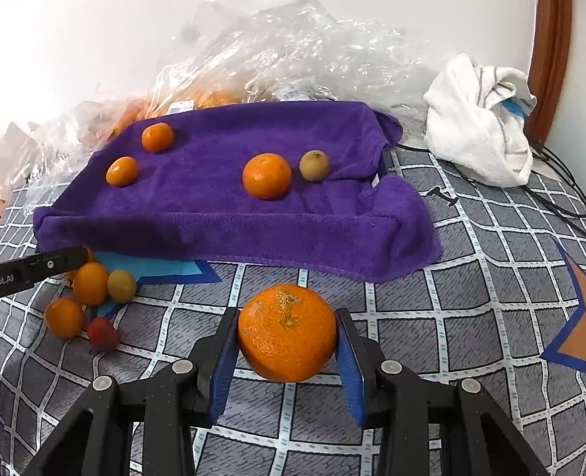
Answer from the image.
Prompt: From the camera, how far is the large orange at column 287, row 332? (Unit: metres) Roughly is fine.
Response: It's 0.09 metres away.

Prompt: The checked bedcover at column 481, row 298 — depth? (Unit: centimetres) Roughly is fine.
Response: Maybe 14 centimetres.

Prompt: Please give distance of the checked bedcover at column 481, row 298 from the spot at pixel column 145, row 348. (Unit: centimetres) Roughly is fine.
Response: About 22 centimetres, straight-line.

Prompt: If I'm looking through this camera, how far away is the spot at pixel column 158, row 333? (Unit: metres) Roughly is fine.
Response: I'd estimate 0.15 metres.

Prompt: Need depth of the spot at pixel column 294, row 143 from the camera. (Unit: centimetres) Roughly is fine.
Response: Somewhere near 29 centimetres.

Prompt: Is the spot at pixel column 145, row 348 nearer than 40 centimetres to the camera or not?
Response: yes

